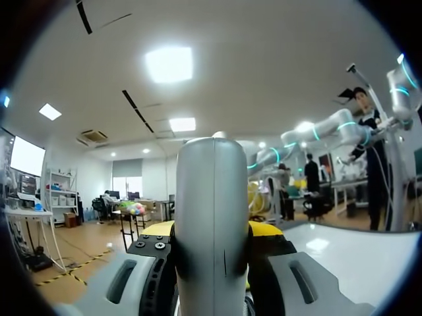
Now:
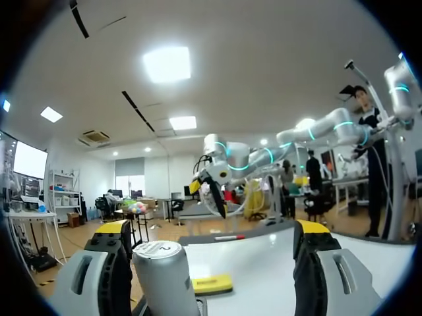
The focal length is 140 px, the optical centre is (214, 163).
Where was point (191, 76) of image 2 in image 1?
[192, 77]
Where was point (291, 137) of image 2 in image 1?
[295, 138]
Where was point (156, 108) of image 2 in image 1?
[156, 108]
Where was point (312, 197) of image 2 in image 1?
[311, 199]
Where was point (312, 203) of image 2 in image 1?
[310, 205]
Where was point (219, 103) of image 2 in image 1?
[219, 105]
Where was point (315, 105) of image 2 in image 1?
[314, 108]
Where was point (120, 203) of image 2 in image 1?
[117, 204]
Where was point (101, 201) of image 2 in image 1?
[98, 201]
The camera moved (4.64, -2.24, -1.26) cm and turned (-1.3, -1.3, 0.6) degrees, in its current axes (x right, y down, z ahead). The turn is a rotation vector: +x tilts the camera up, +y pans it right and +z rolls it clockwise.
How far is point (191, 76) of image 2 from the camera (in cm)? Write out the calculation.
In image 1: (192, 77)
Lens distortion: too large to triangulate
Depth ≈ 181.7 cm
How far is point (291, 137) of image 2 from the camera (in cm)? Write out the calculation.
In image 1: (295, 138)
Lens distortion: too large to triangulate
Depth ≈ 68.1 cm
